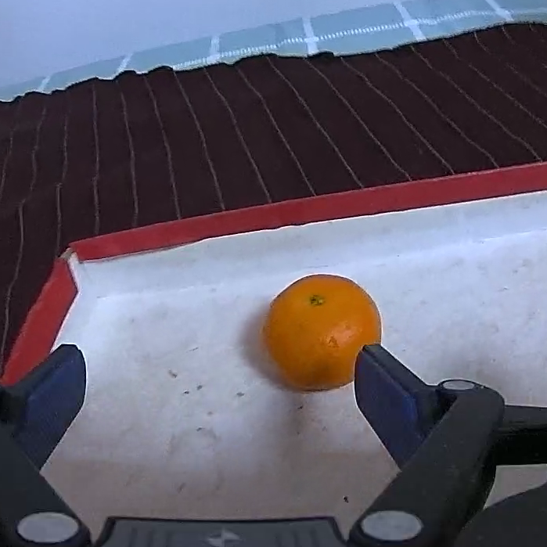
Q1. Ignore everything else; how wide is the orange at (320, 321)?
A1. 41 millimeters, roughly.

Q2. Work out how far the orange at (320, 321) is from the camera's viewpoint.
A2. Its depth is about 195 millimeters.

